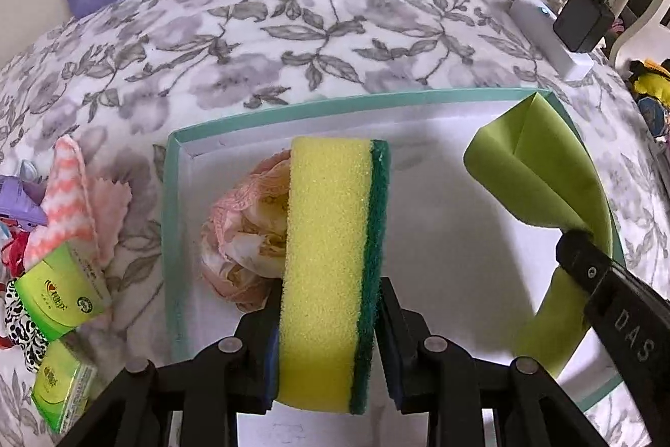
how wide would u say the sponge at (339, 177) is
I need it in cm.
2.8 cm
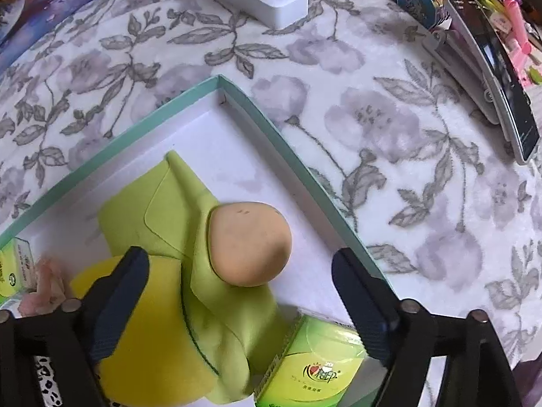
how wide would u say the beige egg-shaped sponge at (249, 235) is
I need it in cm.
4.7 cm
